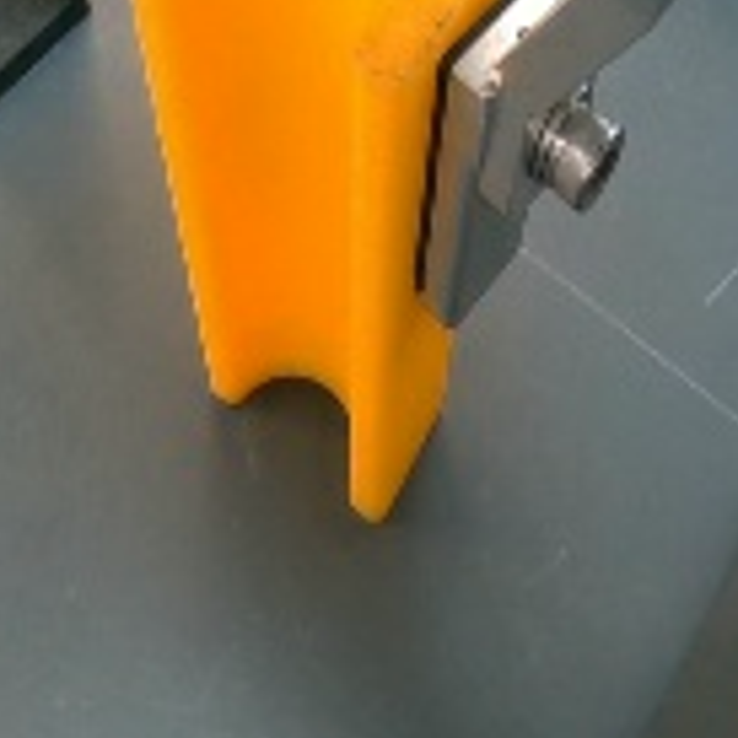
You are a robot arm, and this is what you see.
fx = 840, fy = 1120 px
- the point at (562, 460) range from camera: 7.5 inches
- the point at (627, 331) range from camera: 8.1 inches
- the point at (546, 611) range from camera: 7.0 inches
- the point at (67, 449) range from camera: 7.5 inches
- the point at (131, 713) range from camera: 6.6 inches
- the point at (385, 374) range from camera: 5.9 inches
